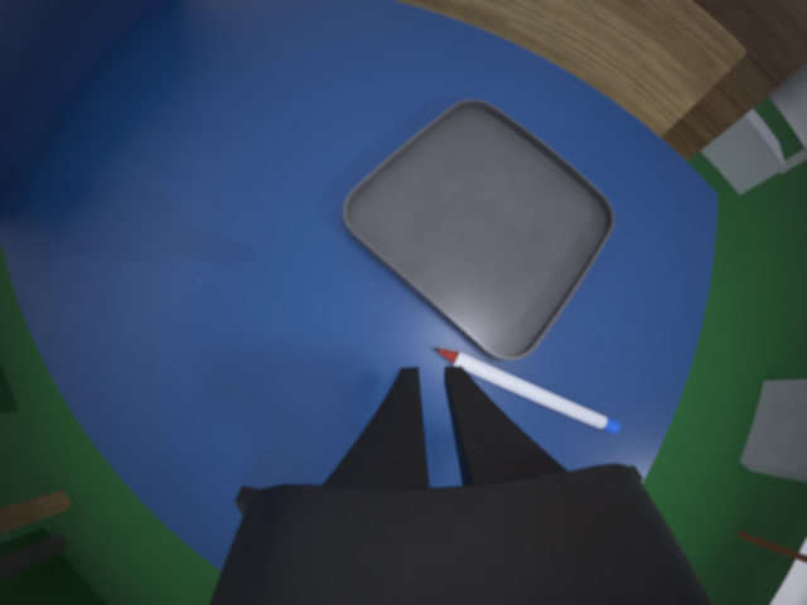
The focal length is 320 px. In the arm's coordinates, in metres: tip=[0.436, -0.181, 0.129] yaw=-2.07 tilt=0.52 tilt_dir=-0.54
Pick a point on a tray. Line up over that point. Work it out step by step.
Tray: pixel (483, 226)
Spot straight below the gripper: (418, 368)
Error right in the picture: about 0.044 m
Error up in the picture: about 0.090 m
Picture right, in the arm's axes = (cos(yaw), sin(yaw)) = (cos(-2.07), sin(-2.07)) = (-0.479, -0.878)
Picture up, in the arm's axes = (-sin(yaw), cos(yaw)) = (0.878, -0.479)
Move = error right * picture right + error up * picture up = 0.044 * (-0.479, -0.878) + 0.090 * (0.878, -0.479) = (0.058, -0.082) m
Goal = tip + move = (0.436, -0.181) + (0.058, -0.082) = (0.494, -0.263) m
Length of the move = sqrt(0.058^2 + (-0.082)^2) = 0.100 m
Lined up before moving (within 0.02 m)? 0.100 >= 0.02, so no
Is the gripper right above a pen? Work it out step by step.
Pen: pixel (528, 390)
Spot straight below the gripper: (418, 368)
Error right in the picture: about 0.066 m
Error up in the picture: about -0.015 m
Picture right, in the arm's axes = (cos(yaw), sin(yaw)) = (cos(-2.07), sin(-2.07)) = (-0.479, -0.878)
Picture up, in the arm's axes = (-sin(yaw), cos(yaw)) = (0.878, -0.479)
Move = error right * picture right + error up * picture up = 0.066 * (-0.479, -0.878) + (-0.015) * (0.878, -0.479) = (-0.045, -0.051) m
Goal = tip + move = (0.436, -0.181) + (-0.045, -0.051) = (0.391, -0.232) m
Length of the move = sqrt((-0.045)^2 + (-0.051)^2) = 0.068 m
Lined up (within 0.02 m)? 0.068 >= 0.02, so no
